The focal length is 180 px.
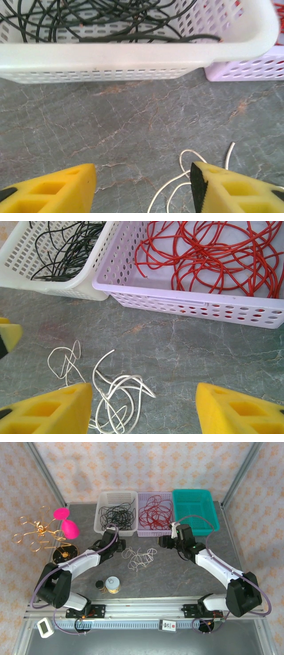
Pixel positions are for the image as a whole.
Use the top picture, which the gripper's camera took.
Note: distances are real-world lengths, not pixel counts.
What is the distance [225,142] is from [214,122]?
2.6cm

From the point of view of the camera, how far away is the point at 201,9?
18.3 centimetres

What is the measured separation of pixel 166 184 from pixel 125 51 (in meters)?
0.142

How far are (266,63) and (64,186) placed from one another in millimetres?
217

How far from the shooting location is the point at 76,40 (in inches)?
8.21

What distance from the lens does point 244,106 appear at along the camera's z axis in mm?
223

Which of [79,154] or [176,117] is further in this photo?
[176,117]

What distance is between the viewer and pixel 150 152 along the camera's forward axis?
188 mm

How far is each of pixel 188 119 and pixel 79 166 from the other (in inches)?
5.90

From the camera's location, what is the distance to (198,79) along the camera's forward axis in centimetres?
22.6

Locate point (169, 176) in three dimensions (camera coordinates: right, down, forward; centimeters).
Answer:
(3.2, 7.3, 18.3)

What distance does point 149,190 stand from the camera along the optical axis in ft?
0.575

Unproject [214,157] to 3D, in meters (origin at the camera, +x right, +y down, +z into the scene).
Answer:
(0.084, 0.057, 0.196)

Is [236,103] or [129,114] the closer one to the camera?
[129,114]

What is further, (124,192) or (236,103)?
(236,103)

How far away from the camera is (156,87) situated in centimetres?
21.4

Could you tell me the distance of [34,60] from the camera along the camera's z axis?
0.092 metres
